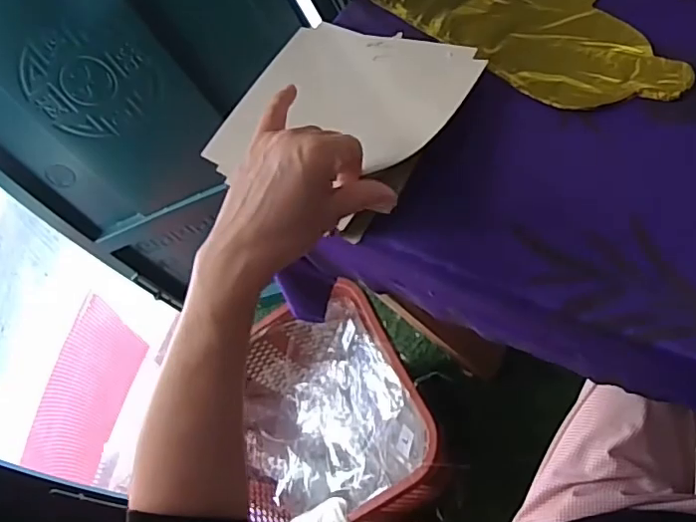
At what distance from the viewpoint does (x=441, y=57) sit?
497mm

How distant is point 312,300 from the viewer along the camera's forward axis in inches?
29.67

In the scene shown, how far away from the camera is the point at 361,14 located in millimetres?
600

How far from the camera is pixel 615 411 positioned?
0.530 metres

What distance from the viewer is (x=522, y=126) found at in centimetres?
45.8

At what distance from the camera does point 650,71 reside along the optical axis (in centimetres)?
42.0

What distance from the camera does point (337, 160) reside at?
1.241 feet

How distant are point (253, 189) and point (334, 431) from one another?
29.91 inches

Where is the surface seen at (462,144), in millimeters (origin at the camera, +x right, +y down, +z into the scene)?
(90, -93, 479)

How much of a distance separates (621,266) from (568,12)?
0.253m

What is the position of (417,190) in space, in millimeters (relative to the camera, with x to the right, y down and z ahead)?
(55, -55, 481)

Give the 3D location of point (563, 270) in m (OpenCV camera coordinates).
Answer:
(0.144, 0.007, 0.392)

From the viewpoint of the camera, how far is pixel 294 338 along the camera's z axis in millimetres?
1132

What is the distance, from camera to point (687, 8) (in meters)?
0.438

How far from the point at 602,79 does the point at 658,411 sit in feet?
1.029
